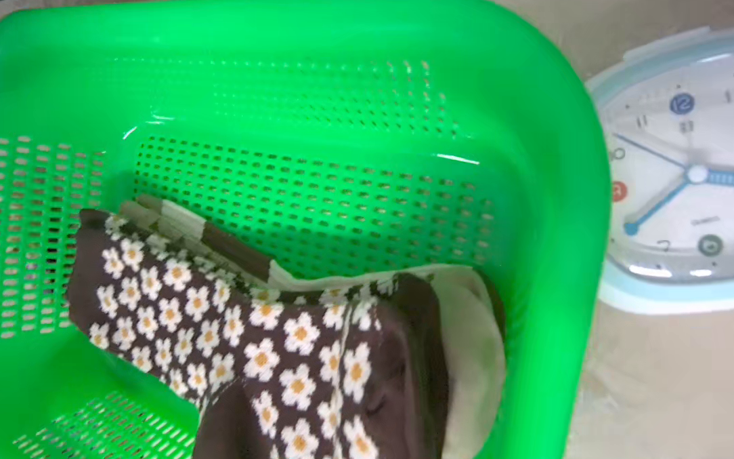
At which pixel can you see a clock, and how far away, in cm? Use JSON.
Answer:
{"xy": [728, 167], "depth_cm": 17.2}

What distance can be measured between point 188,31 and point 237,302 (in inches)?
5.13

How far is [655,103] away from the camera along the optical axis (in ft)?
0.601

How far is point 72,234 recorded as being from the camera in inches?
13.71

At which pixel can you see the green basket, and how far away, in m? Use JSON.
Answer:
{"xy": [577, 272], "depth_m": 0.141}

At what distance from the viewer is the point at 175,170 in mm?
339

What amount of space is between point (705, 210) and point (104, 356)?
0.396 metres

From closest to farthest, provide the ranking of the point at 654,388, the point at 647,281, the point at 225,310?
the point at 647,281, the point at 654,388, the point at 225,310

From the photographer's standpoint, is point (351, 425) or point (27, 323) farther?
point (27, 323)

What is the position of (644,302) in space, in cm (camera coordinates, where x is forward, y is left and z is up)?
(18.2, -11.0, -2.7)

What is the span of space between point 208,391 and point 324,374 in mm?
78

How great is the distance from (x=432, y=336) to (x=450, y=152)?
0.106m

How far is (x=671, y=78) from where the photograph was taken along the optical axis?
0.593 feet

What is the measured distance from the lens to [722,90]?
17.4 cm

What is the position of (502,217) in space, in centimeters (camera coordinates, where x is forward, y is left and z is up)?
(23.6, -6.9, 0.5)

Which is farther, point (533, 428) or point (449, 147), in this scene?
point (449, 147)

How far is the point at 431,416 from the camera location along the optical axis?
0.553 feet

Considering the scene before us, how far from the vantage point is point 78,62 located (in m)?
0.281

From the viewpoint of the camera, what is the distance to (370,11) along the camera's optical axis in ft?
0.586
